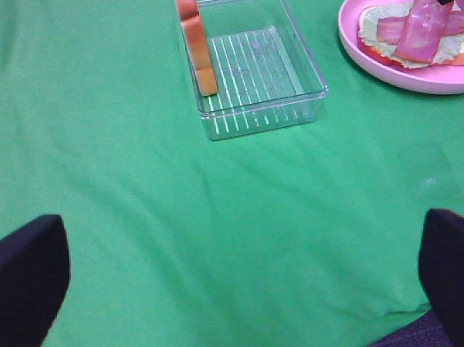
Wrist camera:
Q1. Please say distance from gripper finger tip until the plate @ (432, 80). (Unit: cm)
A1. About 40.8cm straight-line.

